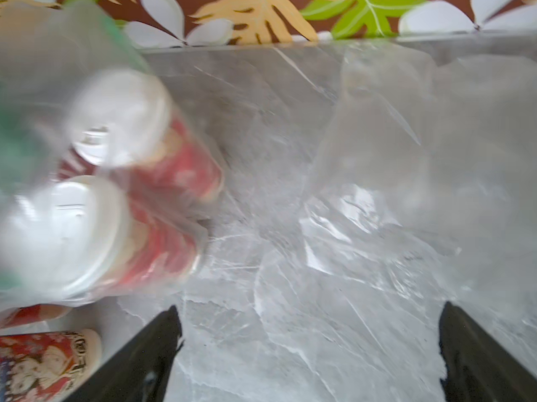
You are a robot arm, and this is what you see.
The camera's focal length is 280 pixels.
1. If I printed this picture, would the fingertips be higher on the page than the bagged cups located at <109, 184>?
No.
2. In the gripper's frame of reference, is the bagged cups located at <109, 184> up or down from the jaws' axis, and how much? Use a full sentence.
The up/down offset of the bagged cups located at <109, 184> from the tool axis, in the tool frame, is 1.2 inches down.
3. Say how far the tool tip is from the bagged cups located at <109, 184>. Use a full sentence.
The distance separating the bagged cups located at <109, 184> from the fingertips is 8.5 inches.
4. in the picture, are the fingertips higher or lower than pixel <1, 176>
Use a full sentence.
In the picture, the fingertips appear lower than pixel <1, 176>.
